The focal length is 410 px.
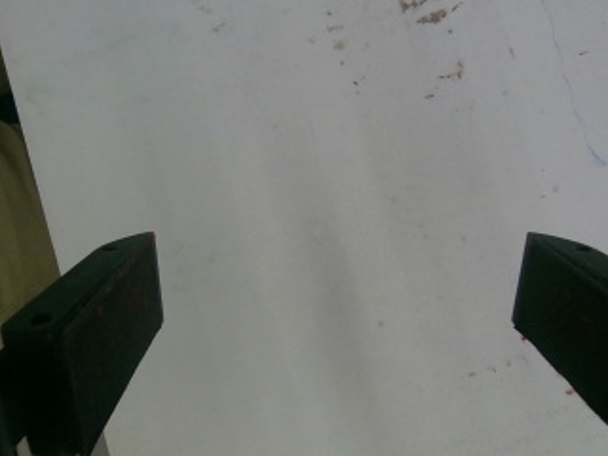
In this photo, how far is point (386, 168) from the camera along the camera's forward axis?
8.93 inches

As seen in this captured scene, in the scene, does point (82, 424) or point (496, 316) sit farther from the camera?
point (496, 316)

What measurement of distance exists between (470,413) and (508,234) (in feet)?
0.328

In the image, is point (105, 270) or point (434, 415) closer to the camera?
point (105, 270)

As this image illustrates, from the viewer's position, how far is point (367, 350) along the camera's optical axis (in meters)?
0.227

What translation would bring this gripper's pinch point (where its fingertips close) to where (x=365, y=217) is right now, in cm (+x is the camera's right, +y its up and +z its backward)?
(2.7, 1.2, -11.4)

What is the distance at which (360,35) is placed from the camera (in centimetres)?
22.7

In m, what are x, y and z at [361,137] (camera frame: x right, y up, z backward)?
(0.032, 0.050, -0.227)

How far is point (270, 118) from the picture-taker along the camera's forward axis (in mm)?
227

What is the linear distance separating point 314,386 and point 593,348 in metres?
0.171

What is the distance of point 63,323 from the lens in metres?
0.060

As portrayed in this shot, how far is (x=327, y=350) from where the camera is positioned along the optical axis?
227 millimetres

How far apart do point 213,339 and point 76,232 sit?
0.096 metres

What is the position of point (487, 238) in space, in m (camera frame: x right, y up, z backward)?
(0.100, -0.006, -0.227)

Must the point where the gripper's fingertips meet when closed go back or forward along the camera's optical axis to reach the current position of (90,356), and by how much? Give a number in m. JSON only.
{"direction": "back", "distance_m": 0.047}

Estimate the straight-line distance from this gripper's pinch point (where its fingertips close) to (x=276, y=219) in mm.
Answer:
117

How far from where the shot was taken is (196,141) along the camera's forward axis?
0.744 feet

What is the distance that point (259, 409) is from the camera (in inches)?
8.93

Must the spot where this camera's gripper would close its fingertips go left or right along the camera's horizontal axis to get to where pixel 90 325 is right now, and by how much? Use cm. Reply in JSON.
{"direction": "left", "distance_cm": 4.1}

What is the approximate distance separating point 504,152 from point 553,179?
0.031 m

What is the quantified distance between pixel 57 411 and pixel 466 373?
0.704ft

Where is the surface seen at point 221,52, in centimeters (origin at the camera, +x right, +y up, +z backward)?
(-4.6, 9.7, -22.7)

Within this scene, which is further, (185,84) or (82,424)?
(185,84)

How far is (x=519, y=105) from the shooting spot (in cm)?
22.7

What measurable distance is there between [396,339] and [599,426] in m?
0.120
